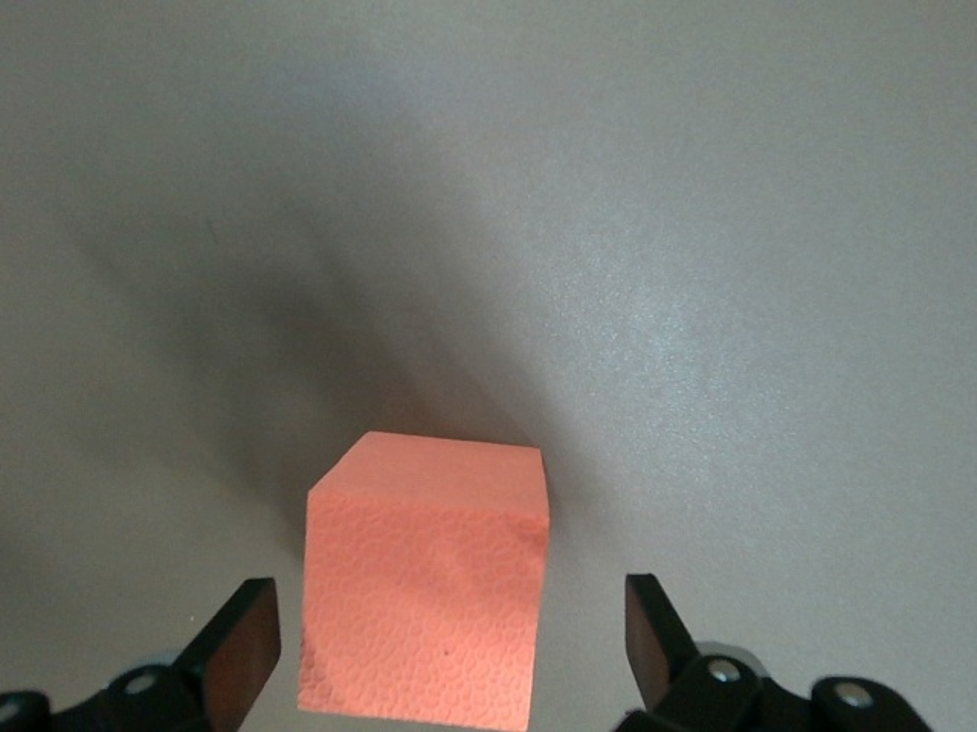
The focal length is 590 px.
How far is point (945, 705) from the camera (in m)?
0.21
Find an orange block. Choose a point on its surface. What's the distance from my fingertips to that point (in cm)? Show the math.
Where the fingertips would meet: pixel (453, 583), depth ≈ 16.4 cm
Orange block: pixel (429, 529), depth ≈ 13.8 cm
Forward = object depth − fingertip depth = 13.8 − 16.4 = -2.6 cm
Right of the fingertips ≈ -0.4 cm
Down from the fingertips ≈ -2.2 cm
Straight-line distance = √(forward² + right² + down²) = √((-2.6)² + (-0.4)² + (-2.2)²) = 3.4 cm
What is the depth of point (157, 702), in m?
0.10
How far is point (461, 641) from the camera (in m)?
0.14
